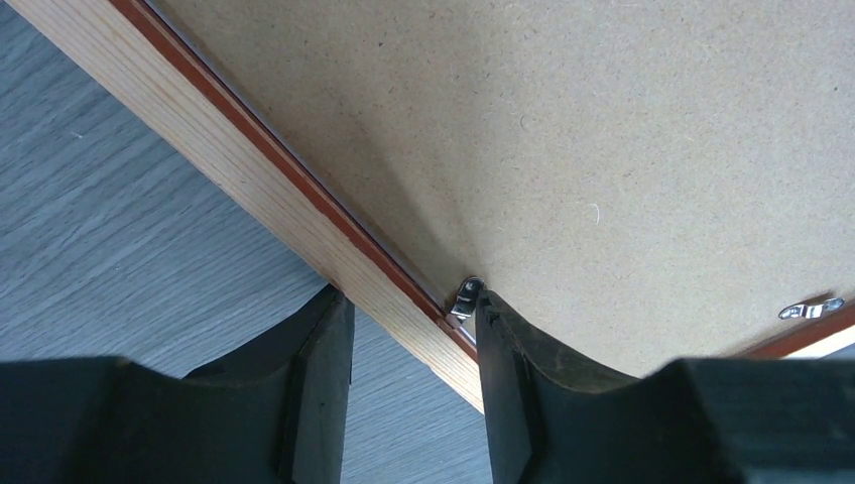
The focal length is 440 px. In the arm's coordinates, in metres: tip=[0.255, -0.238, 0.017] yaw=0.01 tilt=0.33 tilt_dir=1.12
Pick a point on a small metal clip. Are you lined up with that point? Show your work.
Small metal clip: at (803, 310)
Going straight down, the gripper lands at: (418, 296)
Gap right in the image ≈ 0.162 m
Gap up in the image ≈ -0.024 m
Image right, in the arm's axes = (cos(yaw), sin(yaw)) = (cos(0.01), sin(0.01)) = (1.000, 0.010)
Image up, in the arm's axes = (-sin(yaw), cos(yaw)) = (-0.010, 1.000)
Move = gap right * image right + gap up * image up = 0.162 * (1.000, 0.010) + (-0.024) * (-0.010, 1.000) = (0.162, -0.022) m
Goal = tip + move = (0.255, -0.238) + (0.162, -0.022) = (0.417, -0.260) m
Distance to move = sqrt(0.162^2 + (-0.022)^2) = 0.163 m
Lined up (within 0.02 m)? 0.163 >= 0.02, so no
